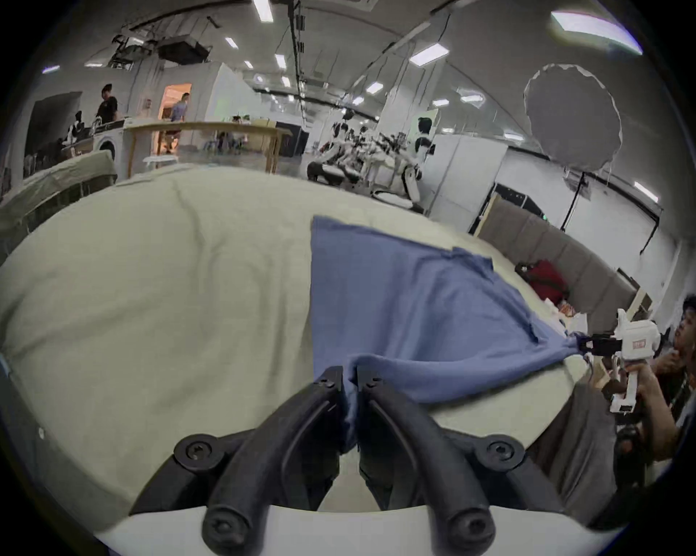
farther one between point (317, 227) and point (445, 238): Point (445, 238)
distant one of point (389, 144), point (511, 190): Point (511, 190)
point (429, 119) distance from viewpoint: 2.02 m
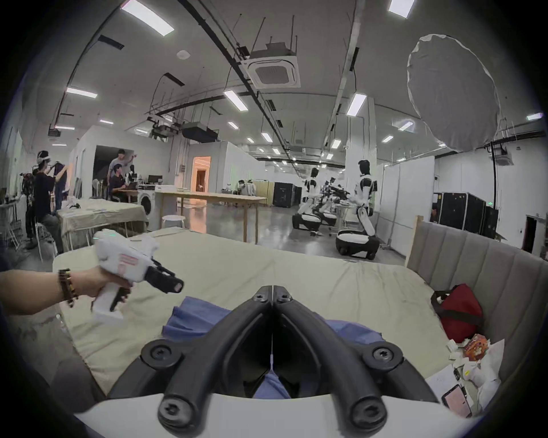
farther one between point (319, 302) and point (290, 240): Point (290, 240)
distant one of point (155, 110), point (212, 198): Point (155, 110)
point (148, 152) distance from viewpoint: 5.54 m
